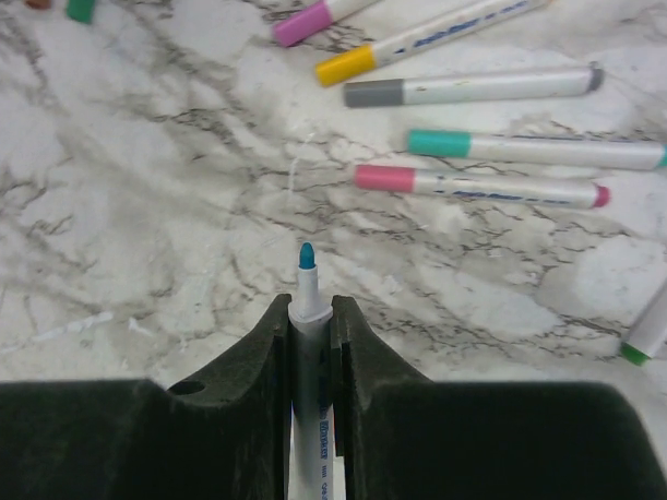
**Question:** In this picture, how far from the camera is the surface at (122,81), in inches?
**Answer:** approx. 9.8 in

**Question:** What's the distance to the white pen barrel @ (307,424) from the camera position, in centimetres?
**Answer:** approx. 12.1 cm

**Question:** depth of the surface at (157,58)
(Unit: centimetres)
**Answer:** approx. 24.4 cm

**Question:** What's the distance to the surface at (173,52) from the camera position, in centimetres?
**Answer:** approx. 24.2 cm

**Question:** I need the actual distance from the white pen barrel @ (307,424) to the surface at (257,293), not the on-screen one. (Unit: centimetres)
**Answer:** approx. 13.4 cm

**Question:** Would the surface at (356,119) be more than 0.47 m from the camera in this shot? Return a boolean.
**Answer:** false

